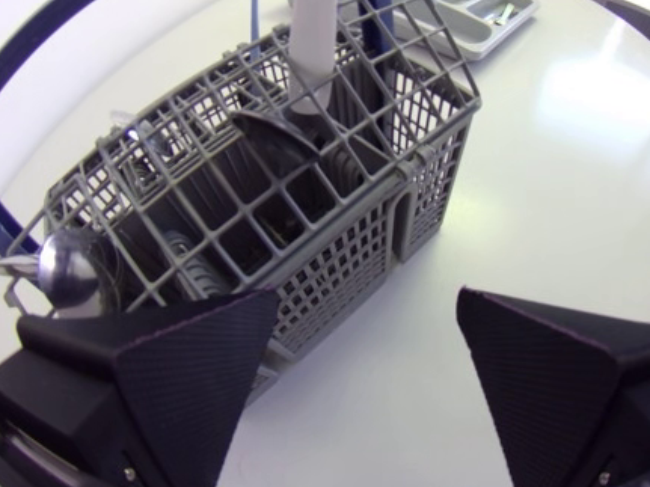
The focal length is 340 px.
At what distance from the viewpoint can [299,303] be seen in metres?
0.157

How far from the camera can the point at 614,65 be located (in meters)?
0.328

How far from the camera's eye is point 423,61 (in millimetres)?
350

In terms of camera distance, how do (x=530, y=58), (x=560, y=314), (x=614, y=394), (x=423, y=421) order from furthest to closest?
(x=530, y=58) → (x=423, y=421) → (x=560, y=314) → (x=614, y=394)

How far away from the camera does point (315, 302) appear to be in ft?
0.563

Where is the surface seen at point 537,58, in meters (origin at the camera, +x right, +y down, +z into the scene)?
(0.279, -0.246, 0.342)

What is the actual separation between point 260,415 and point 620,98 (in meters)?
0.530

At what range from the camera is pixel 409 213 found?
175mm

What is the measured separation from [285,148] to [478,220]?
6.93 inches

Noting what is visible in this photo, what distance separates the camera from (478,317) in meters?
0.088

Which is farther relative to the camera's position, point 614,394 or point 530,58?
point 530,58

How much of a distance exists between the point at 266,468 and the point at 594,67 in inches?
23.51

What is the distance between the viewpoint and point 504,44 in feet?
1.184

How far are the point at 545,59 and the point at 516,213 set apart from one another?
280mm

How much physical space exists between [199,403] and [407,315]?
0.175 metres

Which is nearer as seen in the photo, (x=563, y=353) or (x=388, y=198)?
(x=563, y=353)

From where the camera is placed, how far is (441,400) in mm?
191

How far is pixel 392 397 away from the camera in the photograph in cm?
19.7

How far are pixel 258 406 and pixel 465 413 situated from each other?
5.17 inches

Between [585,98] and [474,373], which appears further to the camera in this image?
[585,98]

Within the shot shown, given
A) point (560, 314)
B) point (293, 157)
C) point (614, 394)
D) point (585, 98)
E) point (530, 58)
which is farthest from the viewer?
point (530, 58)

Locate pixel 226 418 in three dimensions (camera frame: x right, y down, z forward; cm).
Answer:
(-2.6, 4.6, 7.8)

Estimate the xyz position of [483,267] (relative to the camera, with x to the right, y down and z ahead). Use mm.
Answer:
(113, 19, 227)
